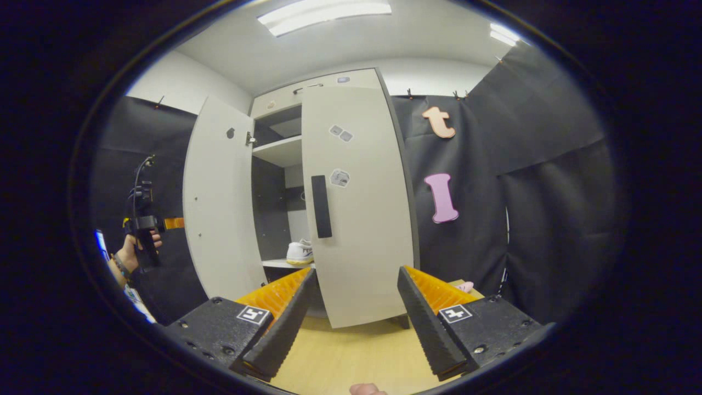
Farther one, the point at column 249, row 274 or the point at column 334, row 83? the point at column 334, row 83
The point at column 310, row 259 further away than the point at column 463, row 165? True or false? false
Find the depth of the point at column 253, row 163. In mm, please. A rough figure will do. About 553 millimetres.
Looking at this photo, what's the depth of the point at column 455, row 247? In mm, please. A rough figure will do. About 882 millimetres.
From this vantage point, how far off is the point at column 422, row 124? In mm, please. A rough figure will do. It's about 990 millimetres away.
